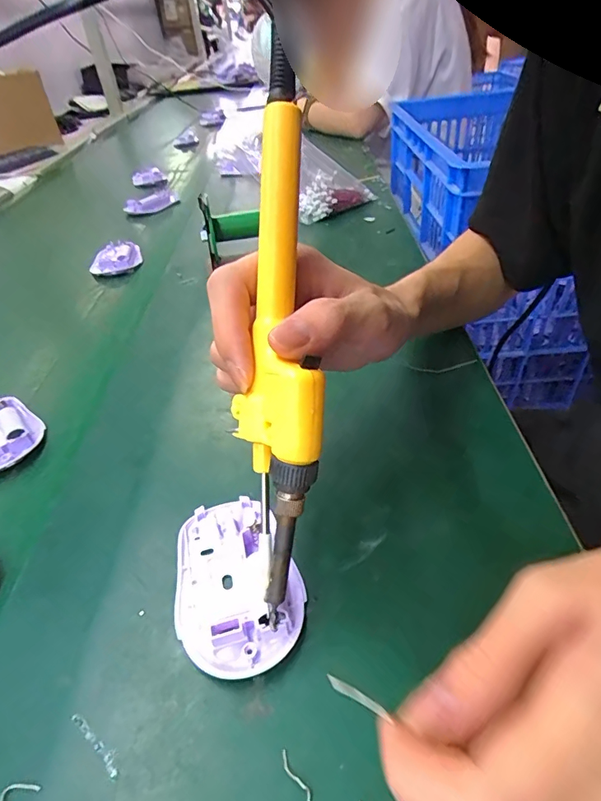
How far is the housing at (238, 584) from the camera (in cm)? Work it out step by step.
Edge pixels: (240, 497), (240, 681)
Physical size ≈ 9.5 cm
Apparent size = 681 − 497 = 184 px
Focal length ≈ 470 px
Distance = focal length × physical size / apparent size = 470 × 9.5 / 184 = 24.3 cm
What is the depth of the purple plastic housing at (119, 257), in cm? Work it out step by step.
Edge pixels: (89, 268), (143, 261)
Physical size ≈ 7.0 cm
Apparent size = √((143 − 89)² + (268 − 261)²) = 54 px
Distance = focal length × physical size / apparent size = 470 × 7.0 / 54 = 60.9 cm
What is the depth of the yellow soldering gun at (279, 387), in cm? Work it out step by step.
Edge pixels: (275, 27), (272, 628)
Physical size ≈ 25.4 cm
Apparent size = √((275 − 272)² + (628 − 27)²) = 601 px
Distance = focal length × physical size / apparent size = 470 × 25.4 / 601 = 19.9 cm
